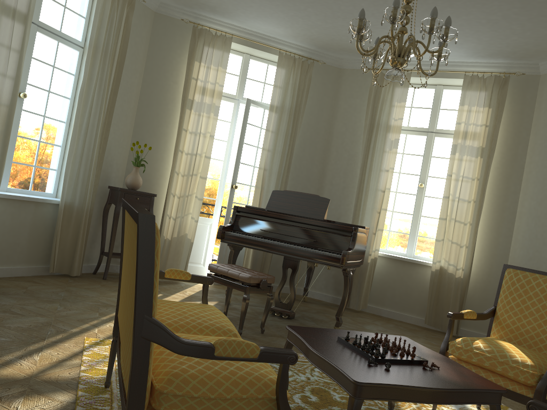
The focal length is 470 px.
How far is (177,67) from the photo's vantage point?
6.40m

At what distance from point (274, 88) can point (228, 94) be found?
0.72m

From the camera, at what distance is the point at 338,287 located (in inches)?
273

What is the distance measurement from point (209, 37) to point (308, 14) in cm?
141

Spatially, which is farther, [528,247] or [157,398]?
[528,247]

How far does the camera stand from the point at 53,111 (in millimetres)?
5502

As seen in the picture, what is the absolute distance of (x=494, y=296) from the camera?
6.05 meters

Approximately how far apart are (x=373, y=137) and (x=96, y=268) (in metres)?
4.11

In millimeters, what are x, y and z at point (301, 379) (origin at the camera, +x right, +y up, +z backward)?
(198, -1260, -3412)

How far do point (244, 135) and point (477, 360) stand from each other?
4.59 metres

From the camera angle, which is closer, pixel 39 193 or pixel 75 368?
pixel 75 368

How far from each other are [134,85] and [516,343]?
517 cm

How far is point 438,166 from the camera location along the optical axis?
6.78m

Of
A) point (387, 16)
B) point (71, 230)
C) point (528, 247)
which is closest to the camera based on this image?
point (387, 16)

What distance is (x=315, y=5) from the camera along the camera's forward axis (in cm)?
548

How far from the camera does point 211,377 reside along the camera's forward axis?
5.43 ft

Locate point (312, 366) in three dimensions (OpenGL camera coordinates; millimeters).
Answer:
(312, -1285, -3767)

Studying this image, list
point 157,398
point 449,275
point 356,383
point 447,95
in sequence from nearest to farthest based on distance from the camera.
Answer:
1. point 157,398
2. point 356,383
3. point 449,275
4. point 447,95

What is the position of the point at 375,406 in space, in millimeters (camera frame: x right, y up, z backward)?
(677, -1343, -3154)

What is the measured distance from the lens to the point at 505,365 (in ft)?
9.31

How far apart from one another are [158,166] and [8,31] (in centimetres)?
244

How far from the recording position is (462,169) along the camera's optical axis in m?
6.20

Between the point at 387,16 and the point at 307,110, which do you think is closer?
the point at 387,16
